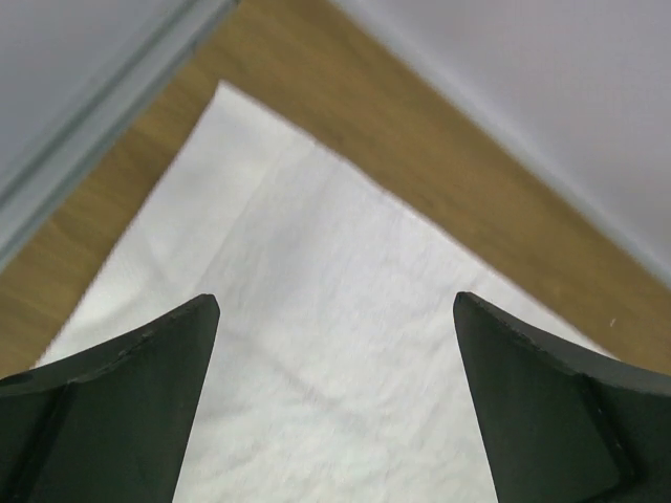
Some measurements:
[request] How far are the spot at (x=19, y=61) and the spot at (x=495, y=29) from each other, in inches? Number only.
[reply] 15.5
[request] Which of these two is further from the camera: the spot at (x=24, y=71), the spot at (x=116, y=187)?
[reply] spot at (x=116, y=187)
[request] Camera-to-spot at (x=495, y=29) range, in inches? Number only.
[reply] 15.4
